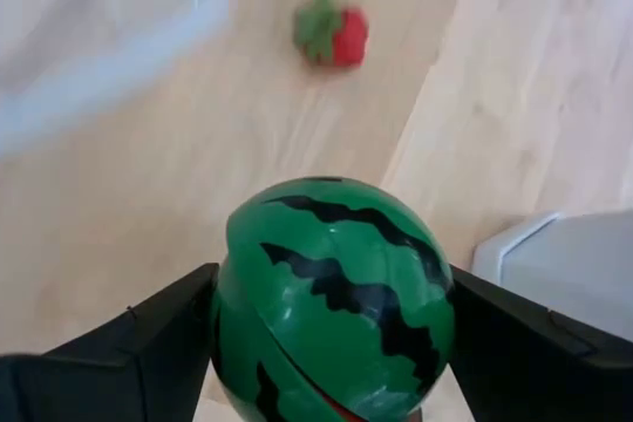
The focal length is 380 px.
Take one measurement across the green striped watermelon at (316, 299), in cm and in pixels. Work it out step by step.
Actual span ≈ 5.1 cm
Opposite edges: (212, 299), (451, 299)
Apparent span = 451 - 212 = 239 px
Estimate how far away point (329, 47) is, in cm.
20.4
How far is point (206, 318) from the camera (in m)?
0.09
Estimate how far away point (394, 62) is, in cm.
24.1
